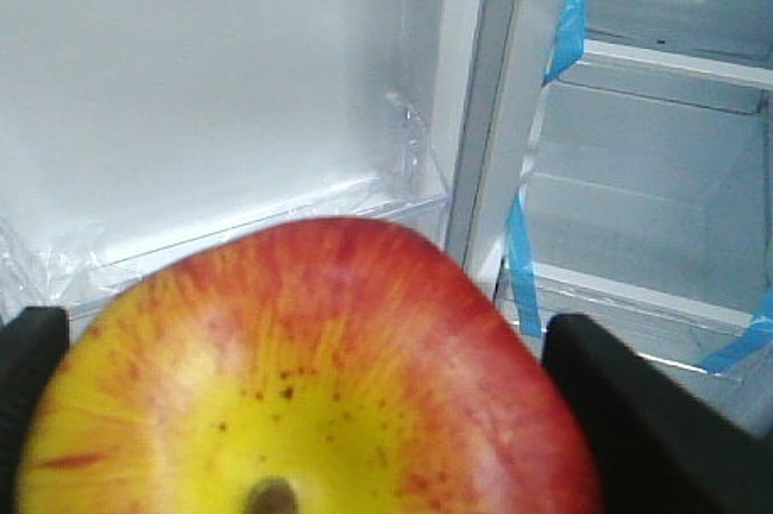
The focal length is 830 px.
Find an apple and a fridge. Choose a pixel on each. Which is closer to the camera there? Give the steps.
Apple: pixel (303, 413), depth ≈ 9.1 cm
Fridge: pixel (122, 27), depth ≈ 43.9 cm
Comparison: 9.1 < 43.9
Closer to the camera: apple
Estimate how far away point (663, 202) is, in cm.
123.8
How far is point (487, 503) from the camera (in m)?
0.084
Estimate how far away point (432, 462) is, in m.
0.087
